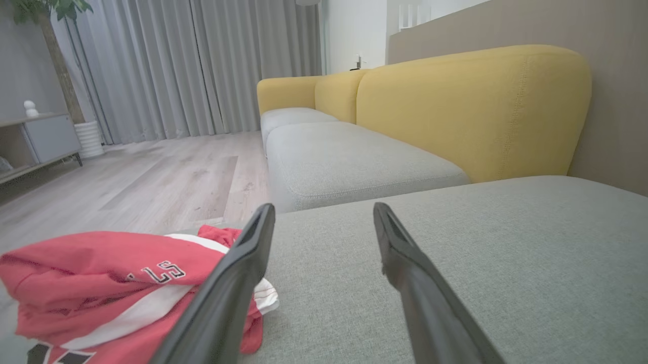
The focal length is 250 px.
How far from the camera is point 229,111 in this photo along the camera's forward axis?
10.920ft

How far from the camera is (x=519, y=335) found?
215 mm

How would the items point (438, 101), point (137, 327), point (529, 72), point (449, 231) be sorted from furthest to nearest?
1. point (438, 101)
2. point (529, 72)
3. point (449, 231)
4. point (137, 327)

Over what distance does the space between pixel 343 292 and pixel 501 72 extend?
0.745 metres

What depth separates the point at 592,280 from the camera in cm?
26.1

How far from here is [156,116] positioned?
310.8 centimetres

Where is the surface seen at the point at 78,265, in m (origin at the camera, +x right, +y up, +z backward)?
(-0.197, -0.058, -0.189)

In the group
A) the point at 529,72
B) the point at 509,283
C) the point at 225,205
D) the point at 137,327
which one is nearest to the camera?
the point at 137,327

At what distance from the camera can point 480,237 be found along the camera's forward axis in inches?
13.31

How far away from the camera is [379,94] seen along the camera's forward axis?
130.1cm

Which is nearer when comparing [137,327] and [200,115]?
[137,327]

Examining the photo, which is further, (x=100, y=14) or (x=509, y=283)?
(x=100, y=14)

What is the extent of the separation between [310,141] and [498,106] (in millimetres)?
647

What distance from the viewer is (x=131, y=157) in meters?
2.413

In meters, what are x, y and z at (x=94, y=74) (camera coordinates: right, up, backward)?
(-2.696, 1.398, -2.765)

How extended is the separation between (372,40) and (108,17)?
9.834 feet

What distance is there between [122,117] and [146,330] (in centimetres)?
384.6

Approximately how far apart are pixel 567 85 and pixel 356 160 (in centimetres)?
58.8

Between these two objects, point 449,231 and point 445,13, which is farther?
point 445,13

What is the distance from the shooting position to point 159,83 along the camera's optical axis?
298.8cm

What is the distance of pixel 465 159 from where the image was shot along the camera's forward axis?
783 mm

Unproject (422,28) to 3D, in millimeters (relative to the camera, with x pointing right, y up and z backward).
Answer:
(550, 925, -1359)

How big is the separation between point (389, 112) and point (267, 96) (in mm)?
1804
